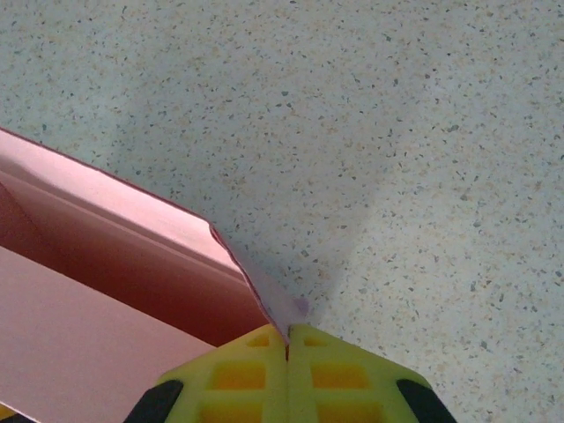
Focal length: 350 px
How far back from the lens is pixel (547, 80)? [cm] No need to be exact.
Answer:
21 centimetres.
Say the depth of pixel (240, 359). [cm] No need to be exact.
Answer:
7 centimetres.
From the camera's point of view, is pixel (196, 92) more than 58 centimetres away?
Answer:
No.
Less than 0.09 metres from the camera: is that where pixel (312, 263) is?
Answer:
No.
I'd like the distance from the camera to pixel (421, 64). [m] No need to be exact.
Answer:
0.22 metres.
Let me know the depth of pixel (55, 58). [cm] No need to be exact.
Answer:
25 centimetres.
